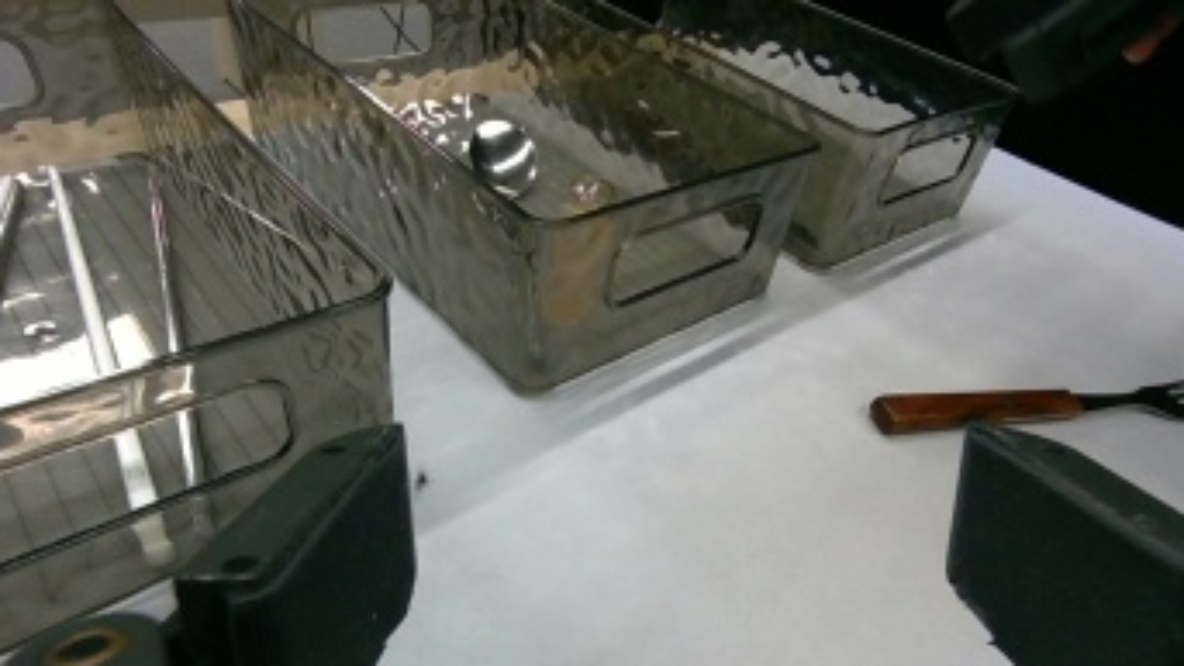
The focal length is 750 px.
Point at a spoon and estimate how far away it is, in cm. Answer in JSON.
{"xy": [498, 146], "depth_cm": 39.0}
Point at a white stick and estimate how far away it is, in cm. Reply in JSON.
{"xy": [160, 553], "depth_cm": 20.3}
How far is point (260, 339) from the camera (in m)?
0.182
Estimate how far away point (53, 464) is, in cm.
23.1
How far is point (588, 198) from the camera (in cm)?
41.1
